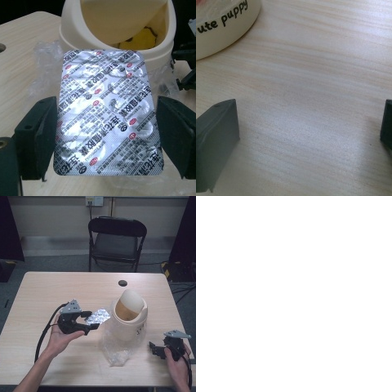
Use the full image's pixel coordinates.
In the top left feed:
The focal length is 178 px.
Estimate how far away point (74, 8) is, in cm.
17.0
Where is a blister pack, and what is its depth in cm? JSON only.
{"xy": [106, 110], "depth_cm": 10.0}
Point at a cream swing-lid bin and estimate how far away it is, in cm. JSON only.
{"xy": [113, 24], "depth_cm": 21.0}
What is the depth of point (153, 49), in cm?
17.2
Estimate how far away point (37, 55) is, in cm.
22.7
